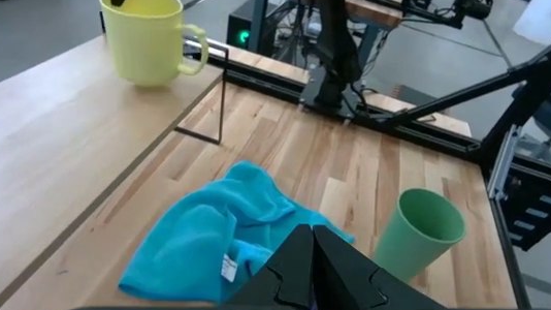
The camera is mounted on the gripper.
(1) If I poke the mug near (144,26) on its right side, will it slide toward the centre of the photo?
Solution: No
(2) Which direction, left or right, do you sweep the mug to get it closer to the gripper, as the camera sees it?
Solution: Right
